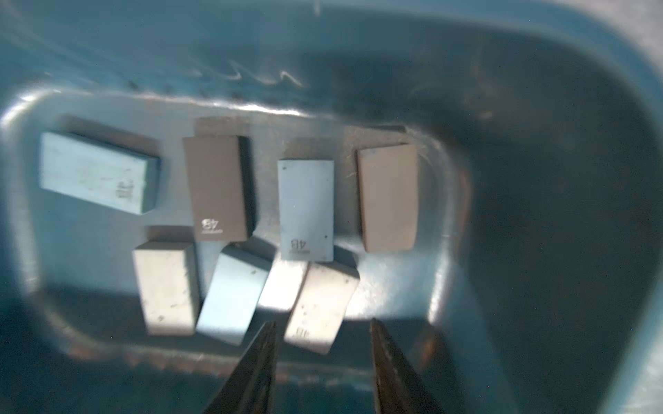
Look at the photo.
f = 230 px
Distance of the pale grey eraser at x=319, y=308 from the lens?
0.115 metres or so.
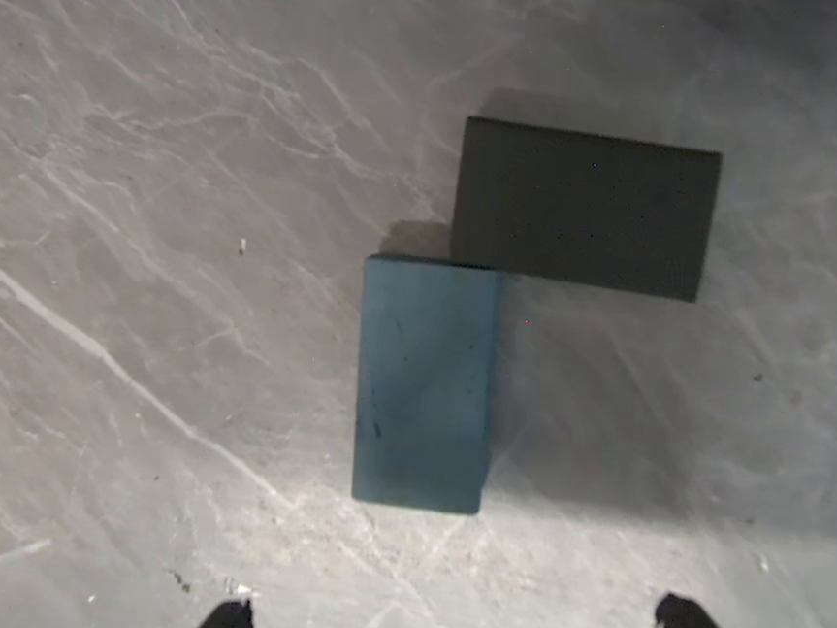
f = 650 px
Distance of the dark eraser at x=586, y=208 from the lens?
0.114 metres or so.
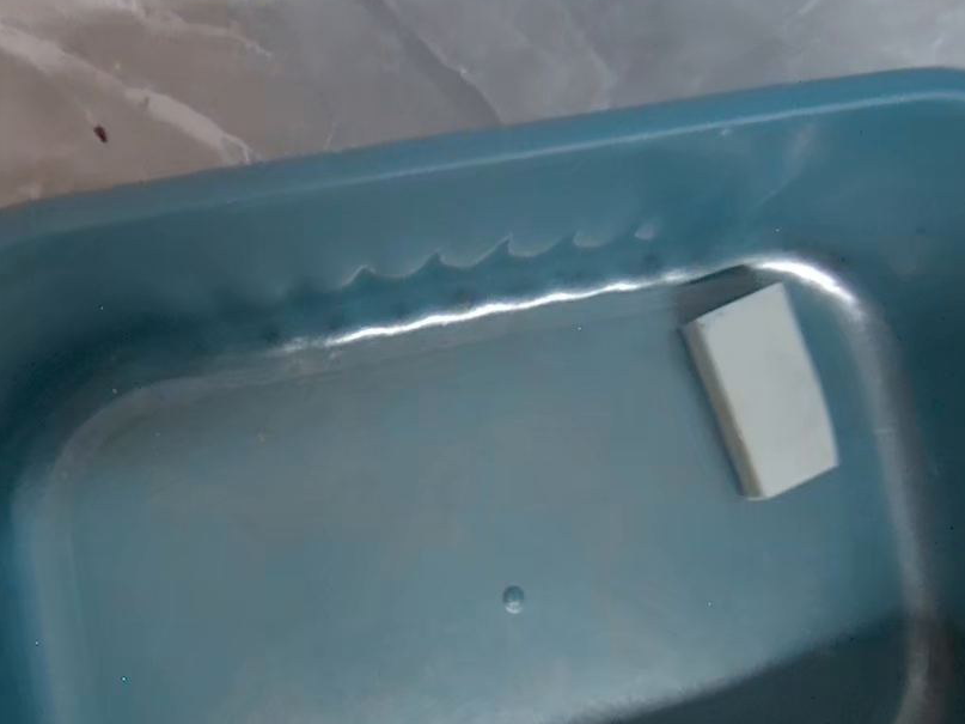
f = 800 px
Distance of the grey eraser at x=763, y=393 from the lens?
0.194 metres or so.
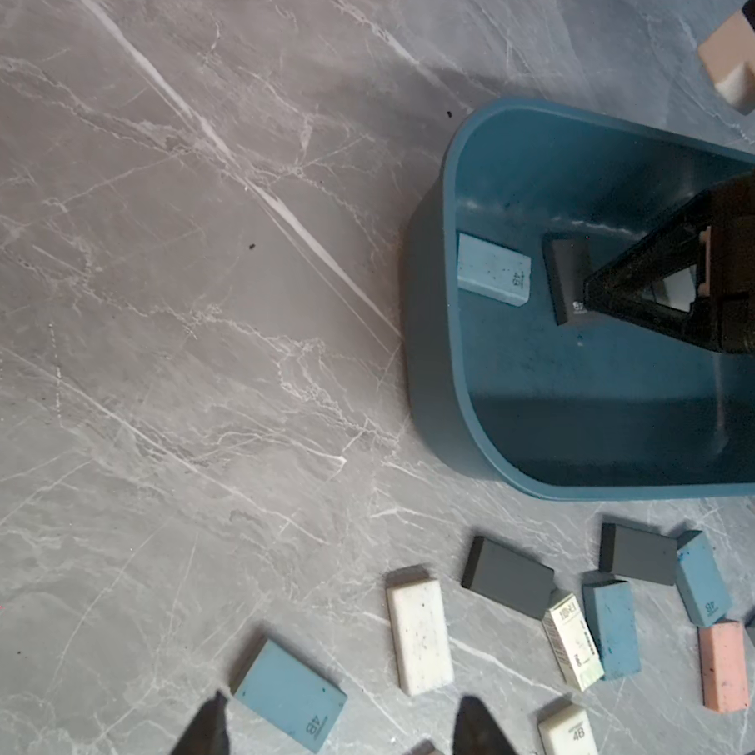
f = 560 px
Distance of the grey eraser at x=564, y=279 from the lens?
0.308 metres or so.
